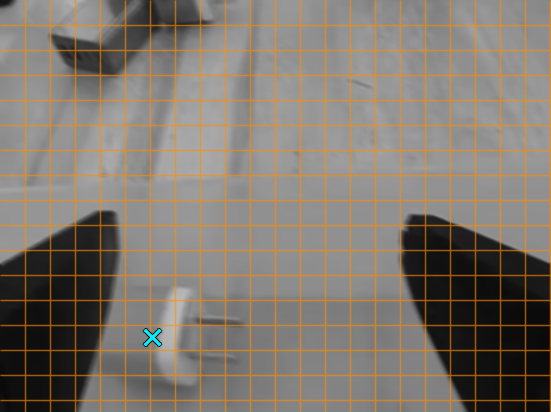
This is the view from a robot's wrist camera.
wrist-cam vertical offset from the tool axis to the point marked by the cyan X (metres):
down by 0.06
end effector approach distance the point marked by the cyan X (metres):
0.03
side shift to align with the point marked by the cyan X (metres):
left by 0.03
